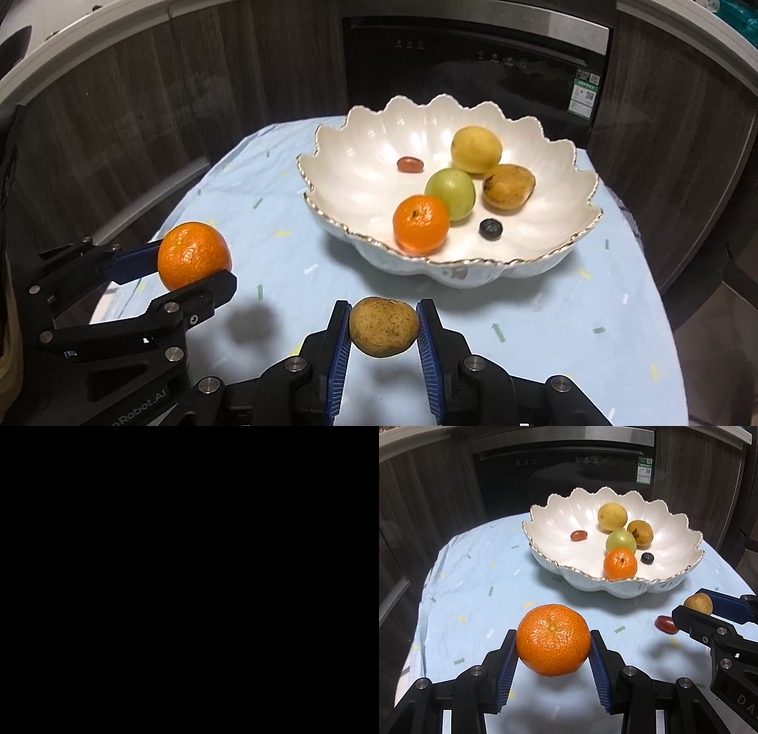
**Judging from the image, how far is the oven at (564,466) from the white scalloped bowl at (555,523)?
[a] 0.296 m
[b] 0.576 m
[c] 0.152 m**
[a]

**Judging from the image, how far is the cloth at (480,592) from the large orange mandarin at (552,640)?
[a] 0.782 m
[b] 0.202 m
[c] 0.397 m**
[b]

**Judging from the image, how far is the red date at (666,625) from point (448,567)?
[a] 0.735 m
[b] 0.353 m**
[b]

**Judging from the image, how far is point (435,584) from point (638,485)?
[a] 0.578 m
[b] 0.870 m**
[a]

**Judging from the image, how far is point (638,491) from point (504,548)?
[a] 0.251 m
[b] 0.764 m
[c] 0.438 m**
[c]

